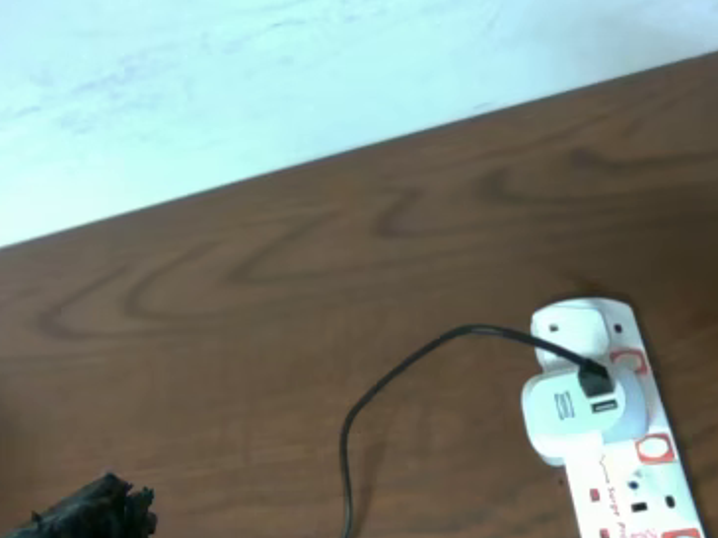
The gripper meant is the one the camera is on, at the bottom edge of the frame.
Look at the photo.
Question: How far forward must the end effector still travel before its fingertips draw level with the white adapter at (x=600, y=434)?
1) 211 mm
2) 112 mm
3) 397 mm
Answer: 1

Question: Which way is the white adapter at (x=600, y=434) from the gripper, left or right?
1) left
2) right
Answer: 2

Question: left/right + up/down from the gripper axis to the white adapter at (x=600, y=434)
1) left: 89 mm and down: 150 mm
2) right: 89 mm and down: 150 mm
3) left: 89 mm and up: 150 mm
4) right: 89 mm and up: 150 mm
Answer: 2

